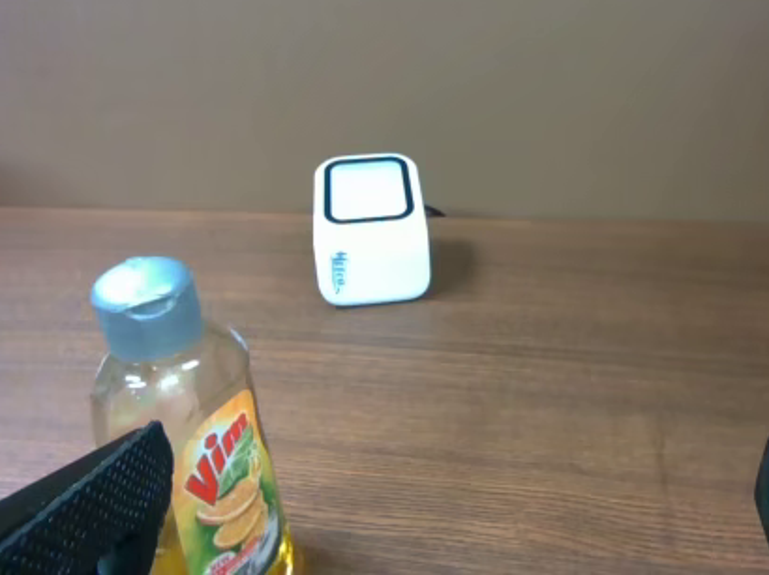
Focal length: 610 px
Q1. Tell me how wide the white rounded-rectangular scanner is. Give it in cm. Just the number.
A1. 8.8

Q2. So how far away from us is the white rounded-rectangular scanner in this picture in cm? Just the number.
A2. 49.9

